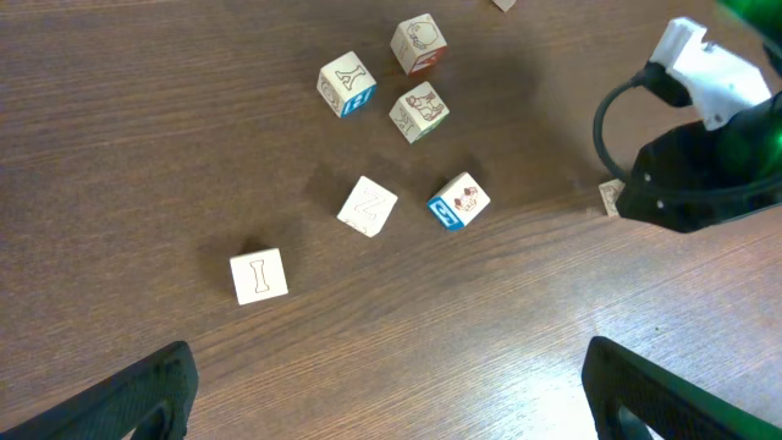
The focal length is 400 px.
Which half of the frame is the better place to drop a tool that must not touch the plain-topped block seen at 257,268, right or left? Right.
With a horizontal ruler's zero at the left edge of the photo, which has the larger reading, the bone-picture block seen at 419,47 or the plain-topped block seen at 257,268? The bone-picture block.
